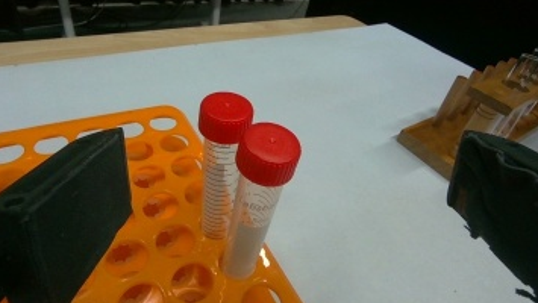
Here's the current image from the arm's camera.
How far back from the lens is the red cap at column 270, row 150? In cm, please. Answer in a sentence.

I'd estimate 10.6 centimetres.

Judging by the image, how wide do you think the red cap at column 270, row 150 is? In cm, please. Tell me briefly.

Just about 1.9 centimetres.

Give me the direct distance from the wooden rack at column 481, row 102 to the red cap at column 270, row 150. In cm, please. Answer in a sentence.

I get 23.7 centimetres.

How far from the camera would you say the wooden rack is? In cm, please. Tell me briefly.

Close to 26.2 centimetres.

